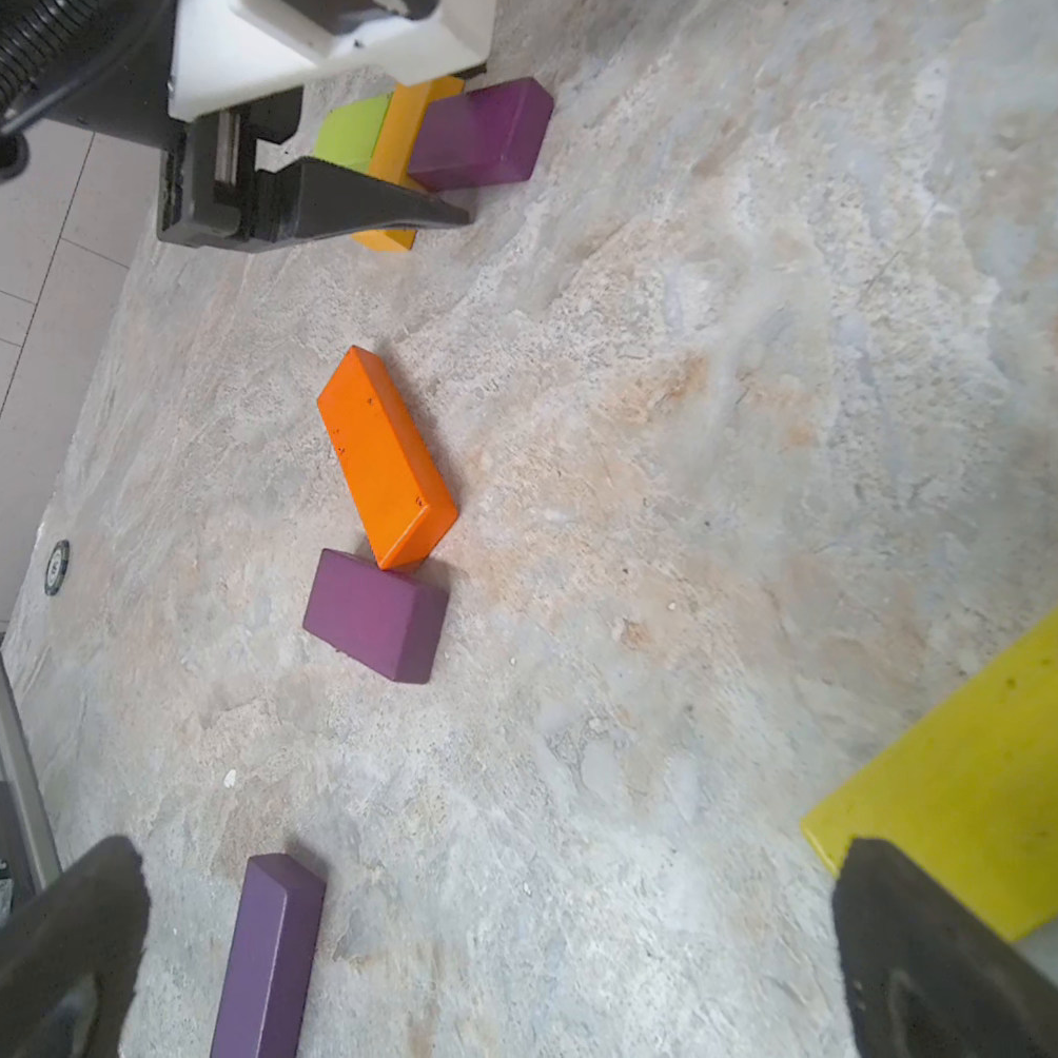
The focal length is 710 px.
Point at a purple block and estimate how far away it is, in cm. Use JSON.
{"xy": [376, 612], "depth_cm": 23.7}
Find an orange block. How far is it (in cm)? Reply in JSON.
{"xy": [405, 502], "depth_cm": 23.8}
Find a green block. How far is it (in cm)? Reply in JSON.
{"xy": [369, 112], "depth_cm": 33.0}
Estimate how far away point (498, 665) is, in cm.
21.2
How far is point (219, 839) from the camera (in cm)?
29.9
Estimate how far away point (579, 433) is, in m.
0.212
